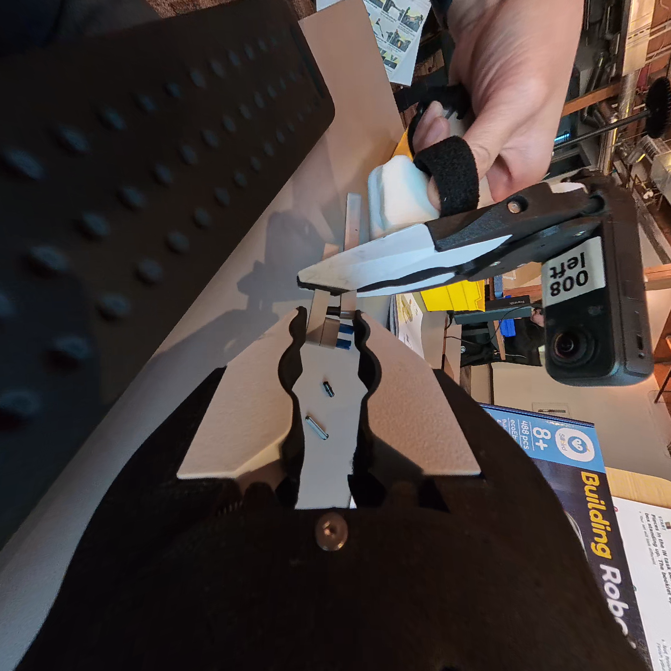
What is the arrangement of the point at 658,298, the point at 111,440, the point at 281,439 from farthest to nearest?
the point at 658,298 > the point at 111,440 > the point at 281,439

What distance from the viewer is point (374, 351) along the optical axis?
0.102 metres

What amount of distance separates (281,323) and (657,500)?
23.51 inches

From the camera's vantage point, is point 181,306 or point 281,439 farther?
point 181,306

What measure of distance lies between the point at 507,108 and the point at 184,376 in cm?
20.5

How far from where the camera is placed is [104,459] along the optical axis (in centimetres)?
12.1

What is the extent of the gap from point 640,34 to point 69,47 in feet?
23.872

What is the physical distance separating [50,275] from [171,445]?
0.080 meters

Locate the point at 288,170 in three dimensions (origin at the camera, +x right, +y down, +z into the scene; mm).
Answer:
(-36, -127, 216)

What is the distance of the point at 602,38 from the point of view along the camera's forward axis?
4625 mm

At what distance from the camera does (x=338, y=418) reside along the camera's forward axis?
10.67 inches

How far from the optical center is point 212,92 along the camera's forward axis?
16.3 centimetres

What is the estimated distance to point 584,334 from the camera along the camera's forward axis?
0.153 metres

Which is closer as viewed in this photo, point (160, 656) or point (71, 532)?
point (160, 656)

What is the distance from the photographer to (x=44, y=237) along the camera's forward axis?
97 mm

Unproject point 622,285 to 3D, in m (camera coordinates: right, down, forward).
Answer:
(0.147, -0.026, 0.144)

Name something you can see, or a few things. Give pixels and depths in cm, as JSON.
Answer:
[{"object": "yellow bin", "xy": [454, 294], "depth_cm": 50.8}, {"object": "small black pin", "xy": [328, 388], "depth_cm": 25.5}, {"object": "blue pins", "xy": [344, 344], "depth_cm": 14.4}, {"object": "blue box", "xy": [566, 472], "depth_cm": 36.3}, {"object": "grey pin", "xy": [316, 427], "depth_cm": 23.6}, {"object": "short black pin", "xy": [332, 311], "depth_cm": 14.6}]

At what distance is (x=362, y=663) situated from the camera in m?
0.037
